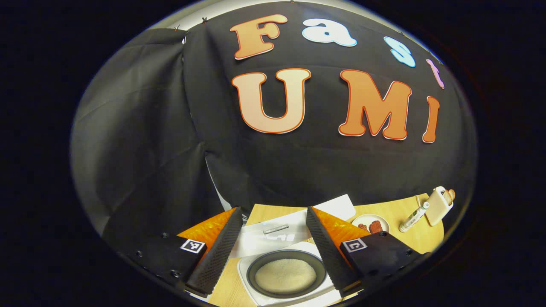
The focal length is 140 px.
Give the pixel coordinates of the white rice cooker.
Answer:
(252, 281)

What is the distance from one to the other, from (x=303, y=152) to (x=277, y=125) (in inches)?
6.89

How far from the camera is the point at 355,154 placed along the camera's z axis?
0.530 metres

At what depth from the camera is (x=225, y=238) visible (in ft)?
0.288

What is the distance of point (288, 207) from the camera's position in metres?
0.658

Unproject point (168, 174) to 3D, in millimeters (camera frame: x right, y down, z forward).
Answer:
(-487, 99, 486)

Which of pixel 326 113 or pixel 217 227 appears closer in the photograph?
pixel 217 227

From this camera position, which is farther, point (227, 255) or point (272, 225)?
point (272, 225)

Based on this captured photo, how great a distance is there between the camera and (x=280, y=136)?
1.904ft

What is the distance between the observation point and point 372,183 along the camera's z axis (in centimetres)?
57.1

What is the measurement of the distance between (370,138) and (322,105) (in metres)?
0.264

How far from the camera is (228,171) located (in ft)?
2.652

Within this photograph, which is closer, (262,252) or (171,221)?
(262,252)

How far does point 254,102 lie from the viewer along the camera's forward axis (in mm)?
530

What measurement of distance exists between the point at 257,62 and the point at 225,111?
0.304 metres

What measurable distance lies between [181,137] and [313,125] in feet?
2.068

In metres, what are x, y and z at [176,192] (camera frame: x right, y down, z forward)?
(-0.477, 0.207, 0.524)

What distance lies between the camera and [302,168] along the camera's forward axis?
0.631 metres
